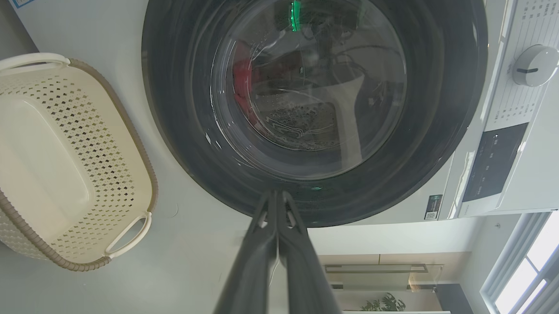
### Camera distance of the spot at (450, 79)?
Estimated at 29.1 cm.

### Camera distance of the spot at (235, 44)?
Estimated at 35.3 cm.

### Camera distance of the spot at (364, 7)?
Estimated at 31.8 cm.

### Camera distance of the spot at (130, 116)?
Estimated at 39.9 cm.

### Camera distance of the spot at (88, 81)?
Estimated at 35.1 cm.

### Camera distance of the spot at (116, 7)?
Estimated at 31.7 cm.

### Work out how far the spot at (122, 157) is from the camera's viewpoint.
It's about 41.3 cm away.

### what is distance between the spot at (116, 7) and the spot at (235, 44)
Roughly 16.8 cm.

